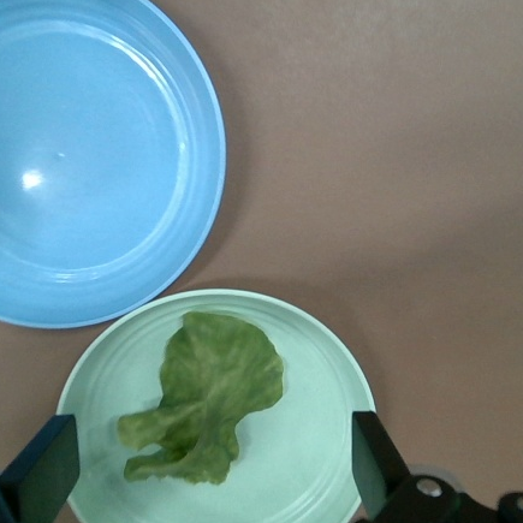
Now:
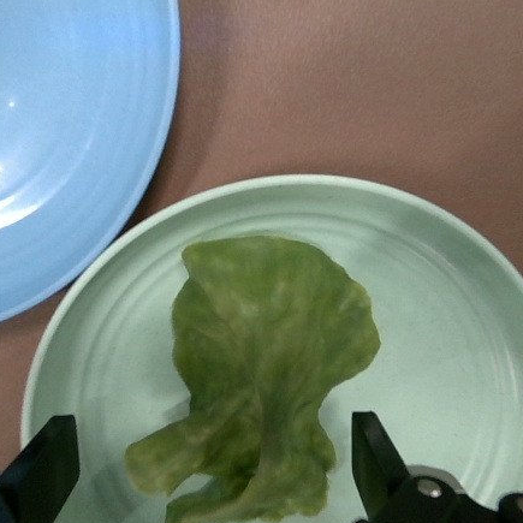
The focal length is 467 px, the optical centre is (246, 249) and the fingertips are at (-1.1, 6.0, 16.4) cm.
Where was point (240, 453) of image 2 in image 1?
[184, 438]
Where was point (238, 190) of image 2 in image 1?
[224, 293]
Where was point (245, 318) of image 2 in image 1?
[210, 363]
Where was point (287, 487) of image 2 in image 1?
[207, 462]
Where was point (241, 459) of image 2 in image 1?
[183, 442]
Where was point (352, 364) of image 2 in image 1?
[262, 403]
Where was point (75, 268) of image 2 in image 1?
[122, 310]
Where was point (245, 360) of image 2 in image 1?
[204, 386]
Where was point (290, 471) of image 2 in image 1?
[210, 454]
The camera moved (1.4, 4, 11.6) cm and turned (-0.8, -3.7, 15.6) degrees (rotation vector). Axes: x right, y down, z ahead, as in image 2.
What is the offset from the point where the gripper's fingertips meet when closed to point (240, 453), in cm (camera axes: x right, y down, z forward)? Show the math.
Match in image 1: (184, 438)
Lens distortion: small
With the camera's turn undone = (184, 438) rotated by (0.8, 3.7, -15.6) degrees = (266, 436)
Disparity in x = 266 - 240 = 26 px
Pixels from centre = 266 - 246 = 20 px
Depth = (focal length × move right - pixels from centre × move ahead) / disparity = (467 × 1.4 - 20 × 11.6) / 26 = (653.8 - 232) / 26 = 421.8 / 26 = 16.2 cm
Right of the camera = (x - centre x) × depth / focal length = (240 - 246) × 16.2 / 467 = -0.2 cm
Down from the camera = (y - centre y) × depth / focal length = (453 - 249) × 16.2 / 467 = 7.1 cm
Offset = (right, down, depth) - fingertips = (-0.2, 7.1, 16.2) - (-1.1, 6.0, 16.4) = (0.9, 1.1, -0.2) cm
Would the fingertips close on that exact spot? maybe
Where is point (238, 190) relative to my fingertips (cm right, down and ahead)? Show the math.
Match in image 1: (224, 293)
Lens distortion: small
With the camera's turn undone = (224, 293) rotated by (0.8, 3.7, -15.6) degrees = (266, 287)
Disparity in y = 287 - 190 = 97 px
Pixels from centre = 287 - 249 = 38 px
Depth = (focal length × move down - pixels from centre × move ahead) / disparity = (467 × 4 - 38 × 11.6) / 97 = (1868 - 440.8) / 97 = 1427.2 / 97 = 14.7 cm
Right of the camera = (x - centre x) × depth / focal length = (238 - 246) × 14.7 / 467 = -0.3 cm
Down from the camera = (y - centre y) × depth / focal length = (190 - 249) × 14.7 / 467 = -1.9 cm
Offset = (right, down, depth) - fingertips = (-0.3, -1.9, 14.7) - (-1.1, 6.0, 16.4) = (0.8, -7.9, -1.7) cm
Would the fingertips close on that exact spot? no
